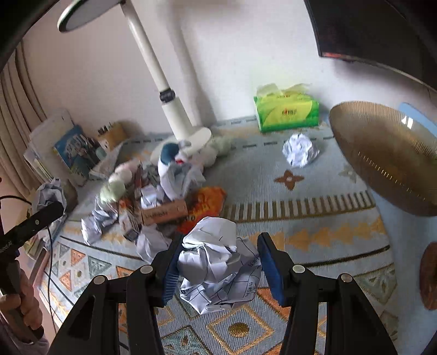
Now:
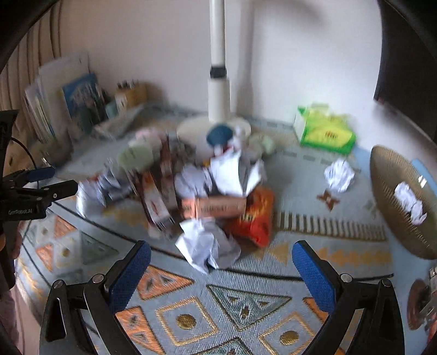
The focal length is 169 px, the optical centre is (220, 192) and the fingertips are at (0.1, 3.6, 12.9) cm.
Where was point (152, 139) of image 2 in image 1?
[123, 172]
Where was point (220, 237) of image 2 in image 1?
[156, 237]
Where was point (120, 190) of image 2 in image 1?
[111, 218]
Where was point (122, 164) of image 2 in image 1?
[102, 198]
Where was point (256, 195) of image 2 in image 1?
[200, 196]
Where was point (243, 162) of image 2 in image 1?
[181, 171]
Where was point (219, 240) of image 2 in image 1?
[151, 239]
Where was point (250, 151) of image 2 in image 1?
[197, 157]
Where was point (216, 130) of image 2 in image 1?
[163, 150]
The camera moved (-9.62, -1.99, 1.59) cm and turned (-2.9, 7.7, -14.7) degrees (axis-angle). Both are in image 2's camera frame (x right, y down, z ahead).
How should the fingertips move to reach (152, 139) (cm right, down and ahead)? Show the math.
In image 1: (123, 172)
Lens distortion: too large to triangulate
Estimated depth ≈ 22.8 cm
Right of the camera ≈ -10.2 cm
Down from the camera ≈ -8.0 cm
From the fingertips = (right, down, depth) − fingertips = (-10.2, -8.0, 22.8) − (0.1, 3.6, 12.9) = (-10.3, -11.6, 9.9) cm
Would the fingertips close on that exact spot? no
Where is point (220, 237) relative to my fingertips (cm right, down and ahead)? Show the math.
In image 1: (156, 237)
Lens distortion: too large to triangulate
Estimated depth ≈ 14.2 cm
Right of the camera = (x − centre x) × depth ÷ focal length = (220 − 220) × 14.2 ÷ 169 = 0.0 cm
Down from the camera = (y − centre y) × depth ÷ focal length = (237 − 192) × 14.2 ÷ 169 = 3.8 cm
From the fingertips = (right, down, depth) − fingertips = (0.0, 3.8, 14.2) − (0.1, 3.6, 12.9) = (-0.1, 0.2, 1.3) cm
Would the fingertips close on that exact spot? maybe
